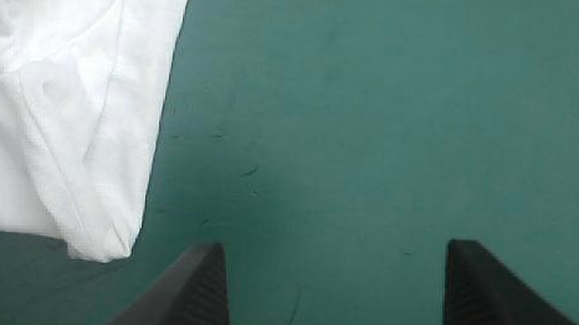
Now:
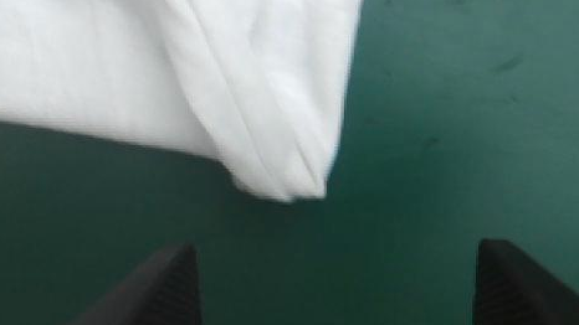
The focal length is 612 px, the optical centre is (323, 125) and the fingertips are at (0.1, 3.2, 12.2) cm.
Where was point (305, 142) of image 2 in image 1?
[117, 222]
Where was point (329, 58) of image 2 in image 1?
[136, 171]
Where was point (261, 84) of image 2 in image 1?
[89, 186]
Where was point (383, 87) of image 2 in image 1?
[172, 188]
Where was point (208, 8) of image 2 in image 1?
[56, 141]
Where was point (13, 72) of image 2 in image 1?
out of view
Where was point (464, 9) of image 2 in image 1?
[222, 141]
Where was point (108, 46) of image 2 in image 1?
out of view
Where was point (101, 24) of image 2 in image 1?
out of view
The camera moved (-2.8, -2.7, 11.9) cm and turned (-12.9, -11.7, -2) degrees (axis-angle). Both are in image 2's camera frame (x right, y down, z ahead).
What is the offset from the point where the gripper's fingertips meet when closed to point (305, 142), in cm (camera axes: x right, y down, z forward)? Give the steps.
Same point in image 1: (117, 222)
Lens distortion: small
Without the rotation = (117, 222) rotated by (12.9, 11.7, 2) degrees = (250, 77)
Parallax in y = 77 - 142 = -65 px
Pixels from centre = 77 - 125 = -48 px
Depth = (focal length * move down - pixels from centre * move ahead) / parallax = (612 * (-2.7) - (-48) * 11.9) / (-65) = (-1652.4 - (-571.2)) / (-65) = -1081.2 / (-65) = 16.6 cm
Right of the camera = (x - centre x) * depth / focal length = (305 - 323) * 16.6 / 612 = -0.5 cm
Down from the camera = (y - centre y) * depth / focal length = (142 - 125) * 16.6 / 612 = 0.5 cm
Offset = (right, down, depth) - fingertips = (-0.5, 0.5, 16.6) - (0.1, 3.2, 12.2) = (-0.6, -2.7, 4.4) cm
Would closing now pinch that exact spot? no
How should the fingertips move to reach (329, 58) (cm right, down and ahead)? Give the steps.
Same point in image 1: (136, 171)
Lens distortion: small
Without the rotation = (136, 171) rotated by (12.9, 11.7, 2) degrees = (267, 29)
Parallax in x = 267 - 329 = -62 px
Pixels from centre = 267 - 323 = -56 px
Depth = (focal length * move right - pixels from centre * move ahead) / parallax = (612 * (-2.8) - (-56) * 11.9) / (-62) = (-1713.6 - (-666.4)) / (-62) = -1047.2 / (-62) = 16.9 cm
Right of the camera = (x - centre x) * depth / focal length = (329 - 323) * 16.9 / 612 = 0.2 cm
Down from the camera = (y - centre y) * depth / focal length = (58 - 125) * 16.9 / 612 = -1.9 cm
Offset = (right, down, depth) - fingertips = (0.2, -1.9, 16.9) - (0.1, 3.2, 12.2) = (0.1, -5.1, 4.7) cm
Would closing now pinch that exact spot? no
